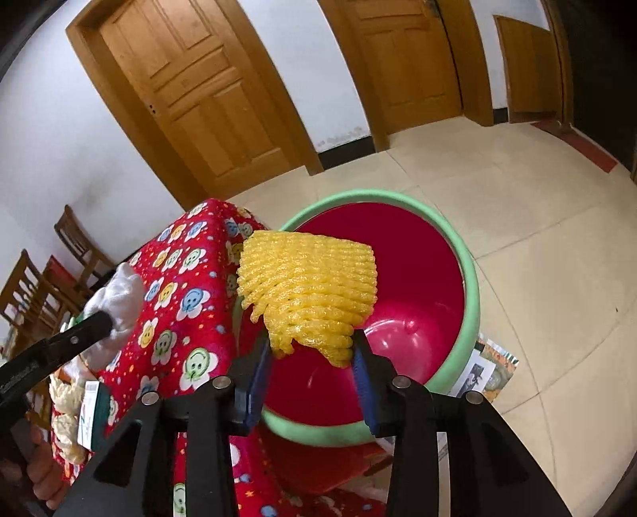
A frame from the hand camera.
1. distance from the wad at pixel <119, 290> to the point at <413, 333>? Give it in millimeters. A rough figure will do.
387 millimetres
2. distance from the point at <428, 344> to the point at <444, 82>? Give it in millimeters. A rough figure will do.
1857 millimetres
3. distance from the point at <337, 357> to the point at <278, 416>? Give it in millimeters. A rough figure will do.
91 millimetres
